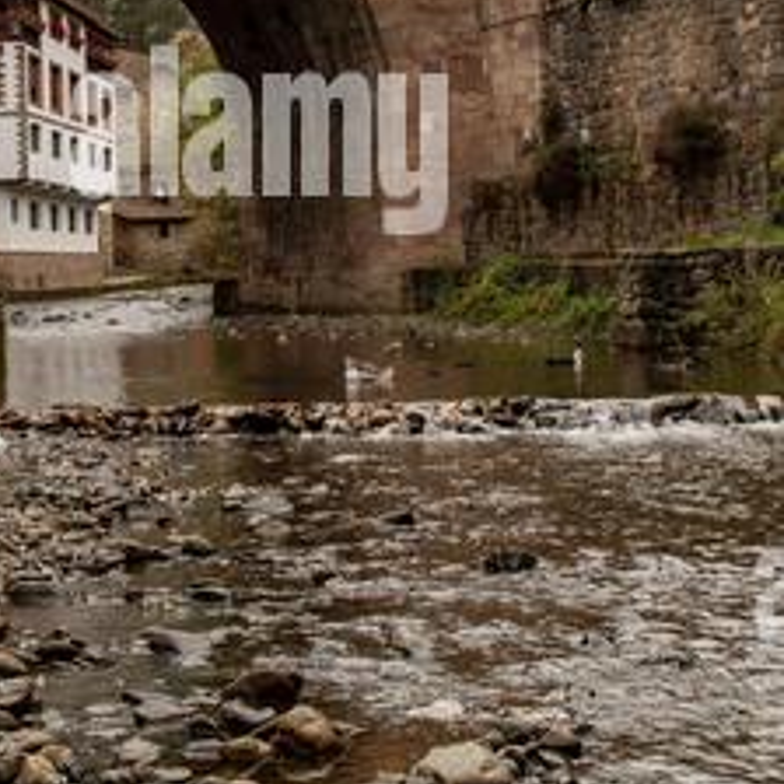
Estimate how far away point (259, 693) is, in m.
5.660
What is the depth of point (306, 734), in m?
5.086
